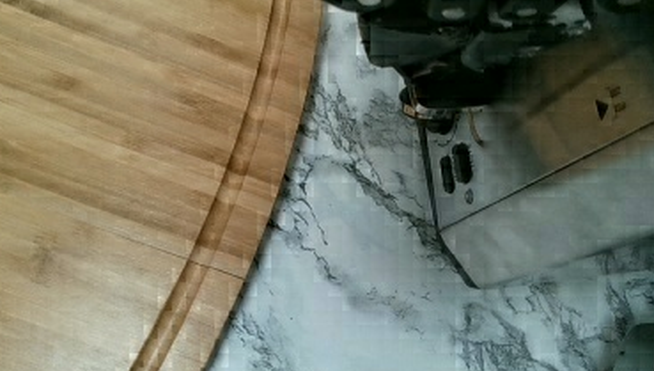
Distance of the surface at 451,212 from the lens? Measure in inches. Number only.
9.3
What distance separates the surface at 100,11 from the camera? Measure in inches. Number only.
10.2
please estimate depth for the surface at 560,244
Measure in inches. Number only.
7.0
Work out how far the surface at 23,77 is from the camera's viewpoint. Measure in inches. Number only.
9.7
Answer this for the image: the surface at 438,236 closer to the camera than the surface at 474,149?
no
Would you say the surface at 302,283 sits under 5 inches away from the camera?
no
